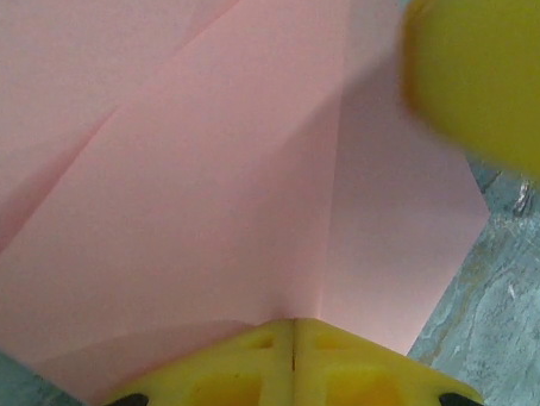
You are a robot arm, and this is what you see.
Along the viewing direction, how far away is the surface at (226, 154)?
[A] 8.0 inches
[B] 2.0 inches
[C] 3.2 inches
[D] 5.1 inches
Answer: C
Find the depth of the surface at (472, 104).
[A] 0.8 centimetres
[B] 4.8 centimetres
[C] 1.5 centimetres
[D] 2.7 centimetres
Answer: B
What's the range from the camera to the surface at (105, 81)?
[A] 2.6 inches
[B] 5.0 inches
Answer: A
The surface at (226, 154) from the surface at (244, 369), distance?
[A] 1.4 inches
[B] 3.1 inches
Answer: A
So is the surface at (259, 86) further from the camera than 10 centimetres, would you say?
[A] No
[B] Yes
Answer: A
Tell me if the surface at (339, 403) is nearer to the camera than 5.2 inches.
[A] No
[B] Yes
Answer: B
